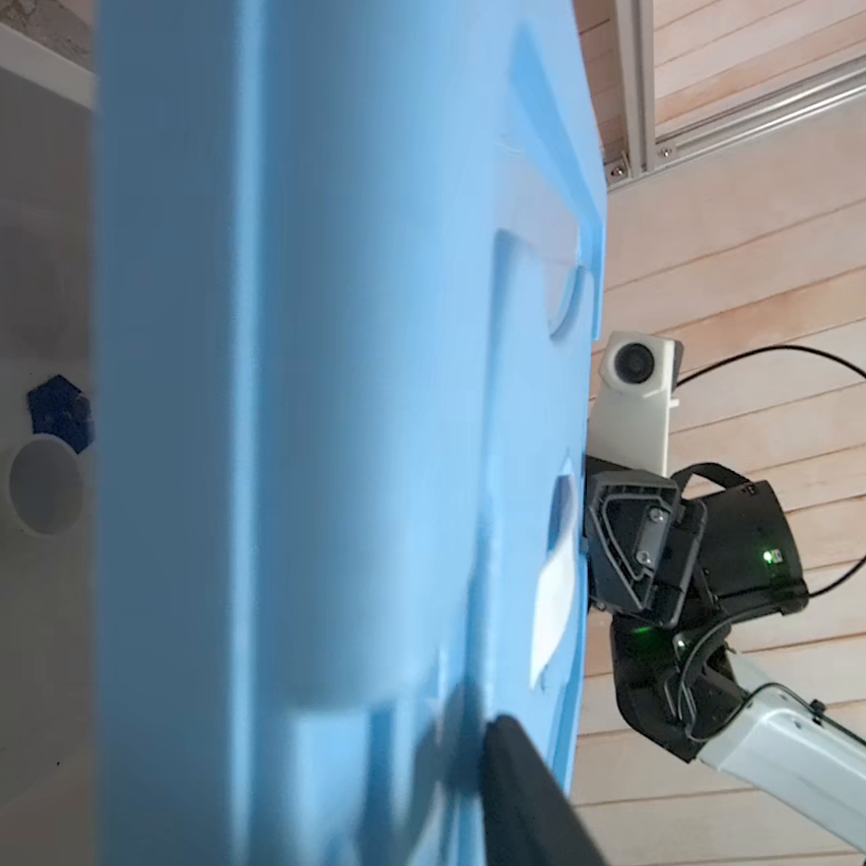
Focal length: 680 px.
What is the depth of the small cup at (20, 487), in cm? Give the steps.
True size ≈ 4.2 cm
Edges: (2, 450), (46, 538)
Apparent size = √((46 − 2)² + (538 − 450)²) = 98 px
Depth = focal length × true size / apparent size = 680 × 4.2 / 98 = 29.1 cm
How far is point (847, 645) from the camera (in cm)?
79.6
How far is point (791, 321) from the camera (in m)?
0.847
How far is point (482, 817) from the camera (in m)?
0.087
